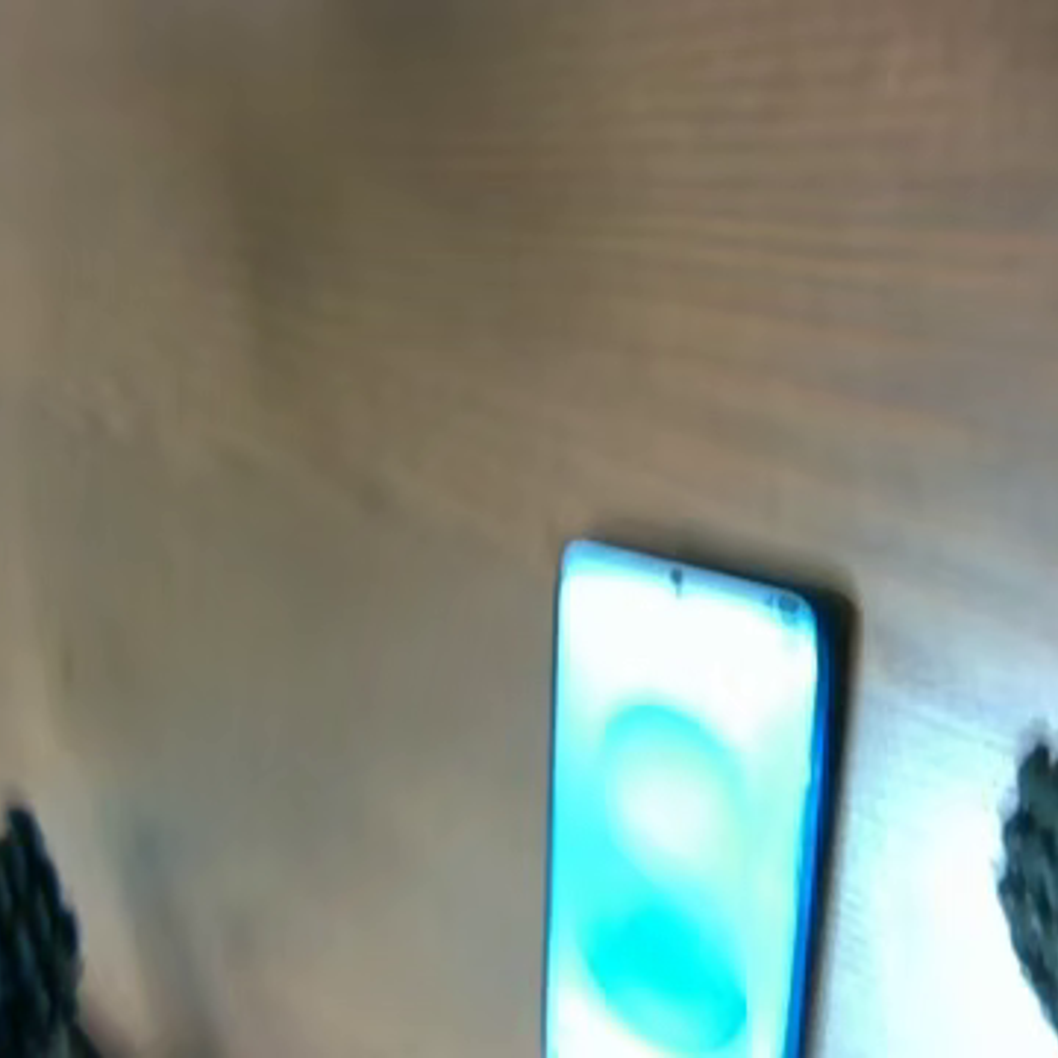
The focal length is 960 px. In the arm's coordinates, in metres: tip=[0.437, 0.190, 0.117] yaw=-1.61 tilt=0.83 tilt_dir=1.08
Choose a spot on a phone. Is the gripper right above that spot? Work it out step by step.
Phone: at (697, 648)
Where the gripper would land: (960, 662)
Gap right in the picture ≈ -0.055 m
Gap up in the picture ≈ -0.005 m
Picture right, in the arm's axes = (cos(yaw), sin(yaw)) = (cos(-1.61), sin(-1.61)) = (-0.039, -0.999)
Picture up, in the arm's axes = (-sin(yaw), cos(yaw)) = (0.999, -0.039)
Move = gap right × picture right + gap up × picture up = -0.055 × (-0.039, -0.999) + (-0.005) × (0.999, -0.039) = (-0.003, 0.055) m
Goal = tip + move = (0.437, 0.190) + (-0.003, 0.055) = (0.434, 0.245) m
Distance to move = √((-0.003)² + 0.055²) = 0.055 m
Lined up (within 0.02 m)? 0.055 ≥ 0.02, so no
